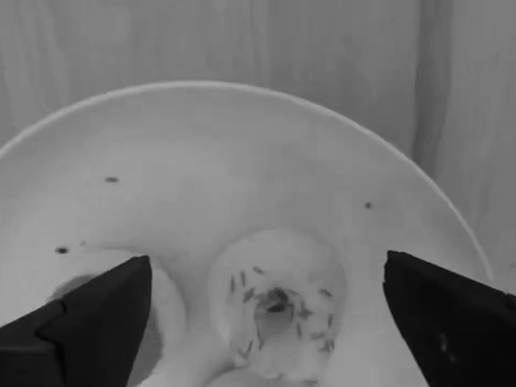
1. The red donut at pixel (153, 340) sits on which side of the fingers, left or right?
left
